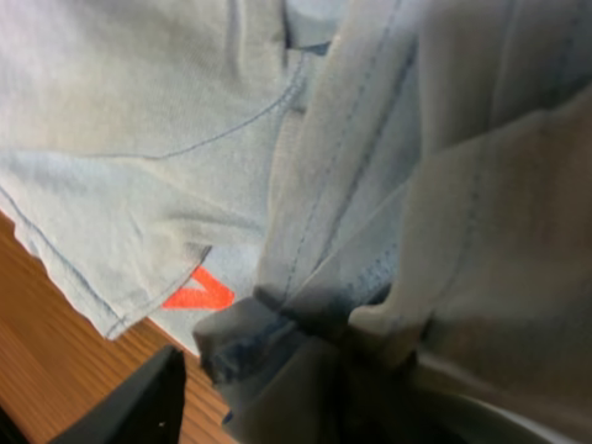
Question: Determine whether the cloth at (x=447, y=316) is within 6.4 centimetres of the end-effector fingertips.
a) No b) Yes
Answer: b

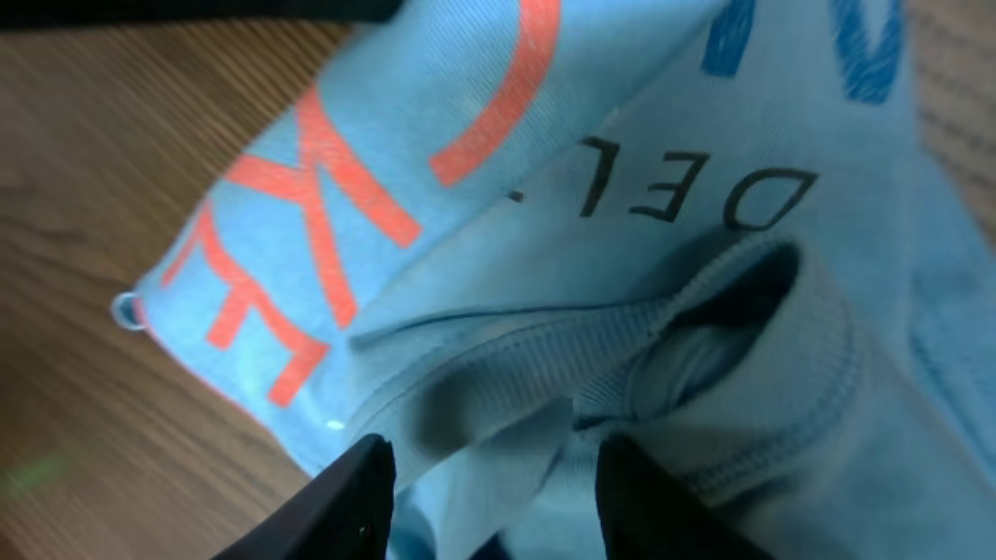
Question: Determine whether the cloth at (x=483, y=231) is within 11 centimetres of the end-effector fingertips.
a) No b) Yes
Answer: b

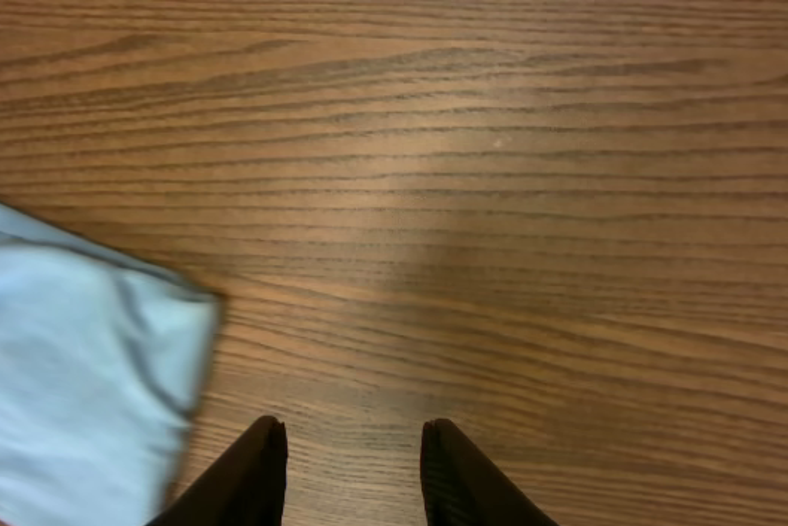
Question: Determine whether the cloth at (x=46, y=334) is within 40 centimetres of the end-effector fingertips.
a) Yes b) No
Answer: a

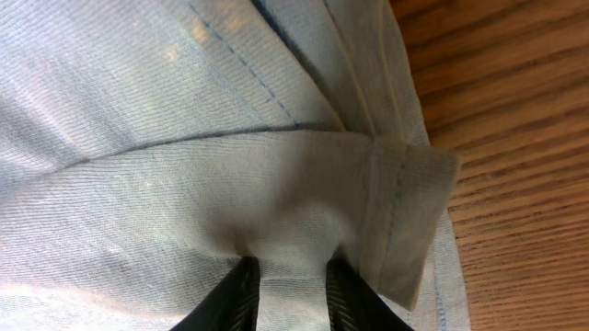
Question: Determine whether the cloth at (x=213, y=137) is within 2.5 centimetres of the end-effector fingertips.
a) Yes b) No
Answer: b

